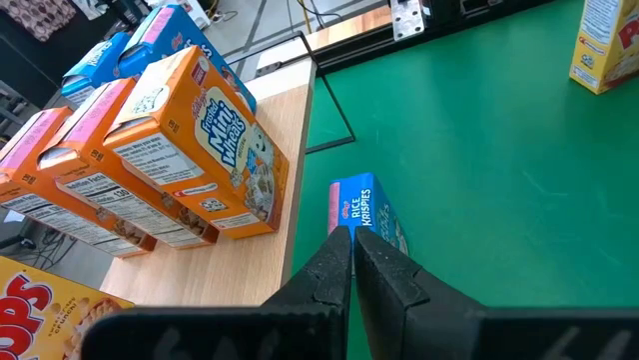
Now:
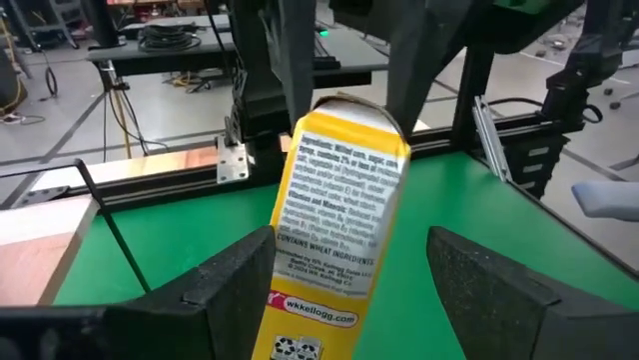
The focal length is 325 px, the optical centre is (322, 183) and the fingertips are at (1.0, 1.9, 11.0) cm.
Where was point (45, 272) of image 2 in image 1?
[300, 109]
